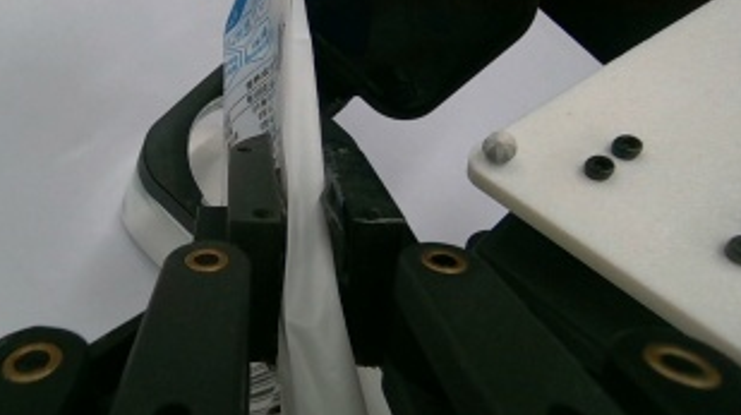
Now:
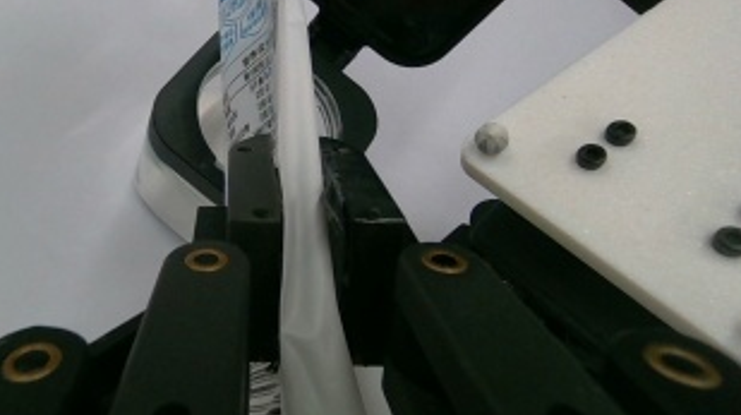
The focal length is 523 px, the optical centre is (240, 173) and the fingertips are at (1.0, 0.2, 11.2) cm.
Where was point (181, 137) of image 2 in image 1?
[169, 173]
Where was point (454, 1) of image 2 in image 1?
[443, 60]
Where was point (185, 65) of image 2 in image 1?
[181, 101]
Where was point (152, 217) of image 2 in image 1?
[136, 249]
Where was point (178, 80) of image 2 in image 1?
[172, 115]
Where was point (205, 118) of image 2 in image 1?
[196, 154]
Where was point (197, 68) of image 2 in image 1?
[192, 105]
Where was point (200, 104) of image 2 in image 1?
[191, 141]
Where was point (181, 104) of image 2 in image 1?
[172, 140]
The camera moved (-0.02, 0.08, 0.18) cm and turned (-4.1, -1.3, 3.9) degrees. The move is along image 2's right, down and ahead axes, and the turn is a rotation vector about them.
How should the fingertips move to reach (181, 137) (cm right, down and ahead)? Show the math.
In image 1: (169, 173)
Lens distortion: small
Without the rotation = (169, 173) rotated by (4.1, 1.3, -3.9) degrees = (180, 140)
Shift in y = 140 − 137 = 3 px, too small to triangulate
Estimated depth ≈ 18.2 cm
Right of the camera = (x − centre x) × depth ÷ focal length = (181 − 240) × 18.2 ÷ 523 = -2.1 cm
Down from the camera = (y − centre y) × depth ÷ focal length = (137 − 173) × 18.2 ÷ 523 = -1.3 cm
From the fingertips = (right, down, depth) − fingertips = (-2.1, -1.3, 18.2) − (1.0, 0.2, 11.2) = (-3.1, -1.5, 7.0) cm
If I closed now, would that point be between the fingertips? no
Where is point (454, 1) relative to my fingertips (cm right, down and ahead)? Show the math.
In image 1: (443, 60)
Lens distortion: small
Without the rotation = (443, 60) rotated by (4.1, 1.3, -3.9) degrees = (451, 4)
Shift in x = 451 − 454 = -3 px, too small to triangulate
Estimated depth ≈ 18.0 cm
Right of the camera = (x − centre x) × depth ÷ focal length = (454 − 240) × 18.0 ÷ 523 = 7.4 cm
Down from the camera = (y − centre y) × depth ÷ focal length = (1 − 173) × 18.0 ÷ 523 = -5.9 cm
From the fingertips = (right, down, depth) − fingertips = (7.4, -5.9, 18.0) − (1.0, 0.2, 11.2) = (6.4, -6.1, 6.8) cm
If I closed now, would that point be between the fingertips? no
